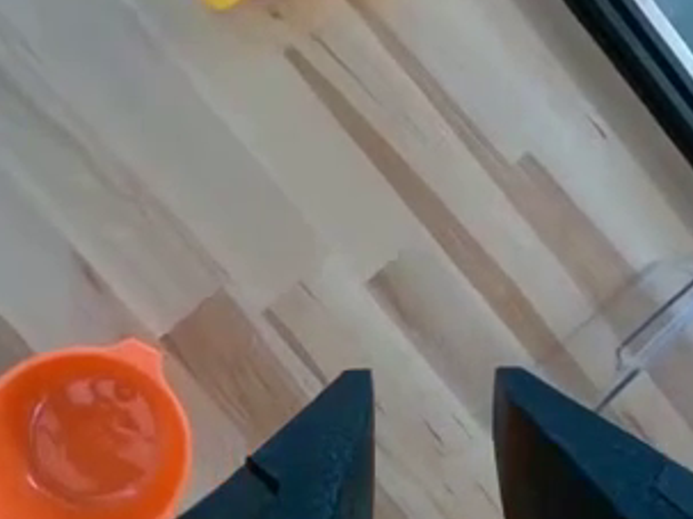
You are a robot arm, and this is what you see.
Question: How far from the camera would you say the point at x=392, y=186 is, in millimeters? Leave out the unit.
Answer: 377

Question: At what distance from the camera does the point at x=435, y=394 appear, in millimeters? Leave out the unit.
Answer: 375

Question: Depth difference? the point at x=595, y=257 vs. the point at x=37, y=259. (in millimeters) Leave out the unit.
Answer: 53

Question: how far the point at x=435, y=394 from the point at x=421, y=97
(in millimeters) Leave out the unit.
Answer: 152

